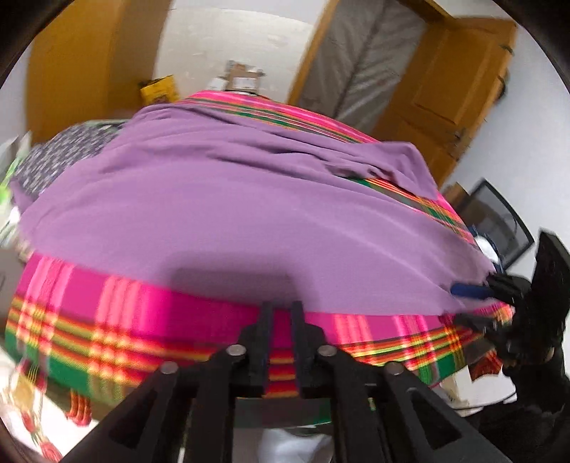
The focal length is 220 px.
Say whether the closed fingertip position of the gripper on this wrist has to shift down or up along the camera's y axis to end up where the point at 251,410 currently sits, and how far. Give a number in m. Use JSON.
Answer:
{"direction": "down", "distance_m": 0.050}

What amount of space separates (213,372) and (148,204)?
143 millimetres

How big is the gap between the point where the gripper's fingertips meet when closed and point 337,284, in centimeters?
5.4

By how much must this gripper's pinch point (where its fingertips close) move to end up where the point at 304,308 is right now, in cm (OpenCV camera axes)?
(1.5, 0.5, 1.5)

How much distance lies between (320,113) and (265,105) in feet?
4.231

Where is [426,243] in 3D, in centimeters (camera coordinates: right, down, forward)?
(19.2, -0.8, 24.7)

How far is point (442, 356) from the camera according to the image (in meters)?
0.147

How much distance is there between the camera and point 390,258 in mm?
198

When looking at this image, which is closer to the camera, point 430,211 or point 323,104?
point 430,211

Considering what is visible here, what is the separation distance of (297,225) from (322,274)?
4.8cm

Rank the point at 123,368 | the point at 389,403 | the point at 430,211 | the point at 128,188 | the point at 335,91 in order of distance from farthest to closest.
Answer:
the point at 335,91 > the point at 430,211 > the point at 128,188 > the point at 123,368 > the point at 389,403

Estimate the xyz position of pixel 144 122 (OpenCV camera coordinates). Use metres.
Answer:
(-0.201, -0.184, 0.230)

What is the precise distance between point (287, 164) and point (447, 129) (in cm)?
115.7

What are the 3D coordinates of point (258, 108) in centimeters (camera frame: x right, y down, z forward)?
(-6.2, -35.8, 46.7)

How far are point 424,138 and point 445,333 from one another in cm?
128.7

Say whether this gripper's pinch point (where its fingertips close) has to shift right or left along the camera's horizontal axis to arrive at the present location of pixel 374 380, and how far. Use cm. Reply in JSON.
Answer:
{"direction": "right", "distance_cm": 3.3}

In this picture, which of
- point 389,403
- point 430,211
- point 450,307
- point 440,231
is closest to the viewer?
point 389,403

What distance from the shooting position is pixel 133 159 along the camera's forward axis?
0.173 m

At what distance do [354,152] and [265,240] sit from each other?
0.305 metres

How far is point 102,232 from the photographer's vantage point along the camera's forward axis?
122 mm

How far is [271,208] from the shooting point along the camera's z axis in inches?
7.41

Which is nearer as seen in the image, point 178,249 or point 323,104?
point 178,249

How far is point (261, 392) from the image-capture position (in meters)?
0.066

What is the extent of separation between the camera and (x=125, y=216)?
0.445ft

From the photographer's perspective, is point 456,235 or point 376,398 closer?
point 376,398

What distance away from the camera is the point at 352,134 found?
57.7cm

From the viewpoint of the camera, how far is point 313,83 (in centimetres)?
131.0
